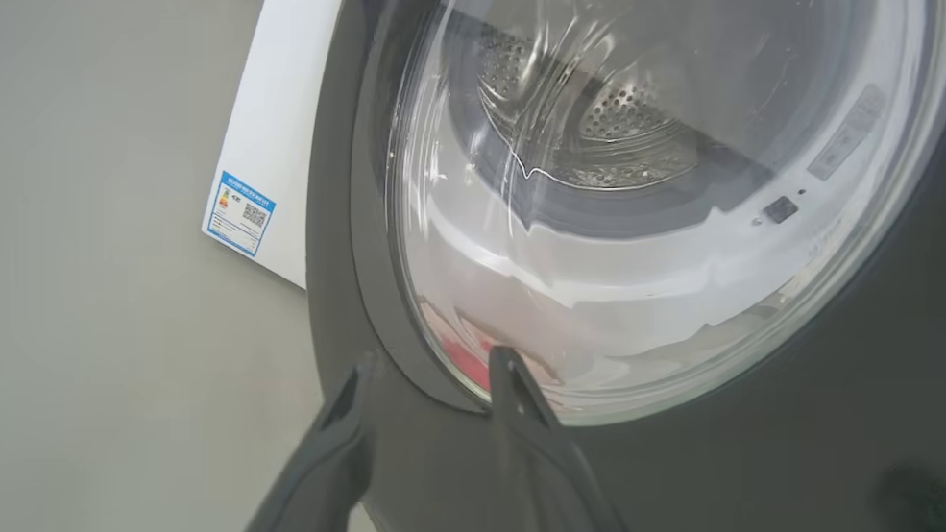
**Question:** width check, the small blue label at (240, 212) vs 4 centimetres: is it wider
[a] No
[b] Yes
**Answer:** [b] Yes

